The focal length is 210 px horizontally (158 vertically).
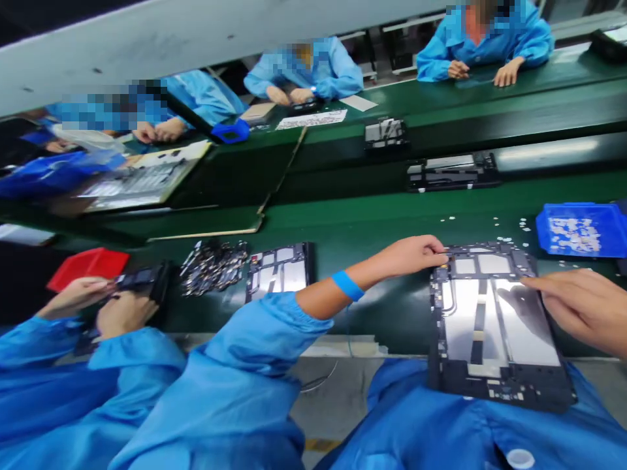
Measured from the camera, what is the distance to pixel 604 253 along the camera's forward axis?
21.9 centimetres

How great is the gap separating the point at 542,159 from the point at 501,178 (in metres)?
0.142

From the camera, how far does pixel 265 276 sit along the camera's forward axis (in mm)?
592

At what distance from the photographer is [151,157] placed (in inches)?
56.47

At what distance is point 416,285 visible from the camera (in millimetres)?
498

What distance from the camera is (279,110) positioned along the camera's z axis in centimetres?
113.5

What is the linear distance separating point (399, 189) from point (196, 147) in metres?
1.125

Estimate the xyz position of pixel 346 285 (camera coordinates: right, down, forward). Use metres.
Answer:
(0.042, 0.091, 0.285)

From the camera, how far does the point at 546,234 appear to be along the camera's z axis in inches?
10.43

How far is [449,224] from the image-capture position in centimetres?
42.7

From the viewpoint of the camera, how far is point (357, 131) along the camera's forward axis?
30.88 inches

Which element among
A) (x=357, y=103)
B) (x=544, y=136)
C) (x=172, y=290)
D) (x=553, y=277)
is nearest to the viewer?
(x=553, y=277)

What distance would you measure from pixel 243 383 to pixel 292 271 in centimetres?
32.0

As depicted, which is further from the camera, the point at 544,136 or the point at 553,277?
the point at 544,136

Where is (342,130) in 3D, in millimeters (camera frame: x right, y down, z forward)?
(107, -543, 839)

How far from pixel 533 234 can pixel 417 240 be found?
0.973 feet

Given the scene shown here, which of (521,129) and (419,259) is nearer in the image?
(419,259)

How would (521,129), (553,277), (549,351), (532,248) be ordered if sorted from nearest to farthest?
(553,277) < (549,351) < (532,248) < (521,129)

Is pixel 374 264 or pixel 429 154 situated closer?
pixel 374 264

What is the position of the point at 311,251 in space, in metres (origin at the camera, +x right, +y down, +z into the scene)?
(-0.003, 0.056, 0.579)

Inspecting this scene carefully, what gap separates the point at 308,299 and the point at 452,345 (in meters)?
0.212

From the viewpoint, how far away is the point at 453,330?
9.54 inches

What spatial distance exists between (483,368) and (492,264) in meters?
0.264
